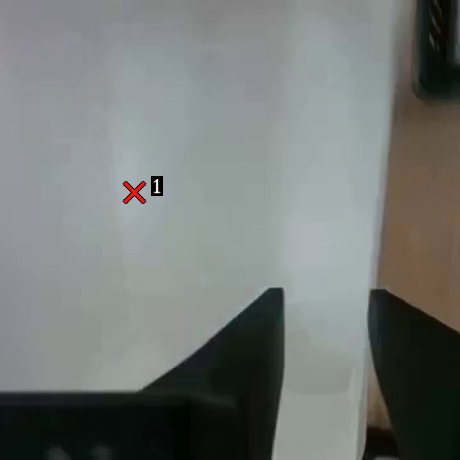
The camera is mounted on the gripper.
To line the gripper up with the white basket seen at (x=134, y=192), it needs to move 9 centimeters to the left.
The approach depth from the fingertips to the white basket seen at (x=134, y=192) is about 10 centimeters.
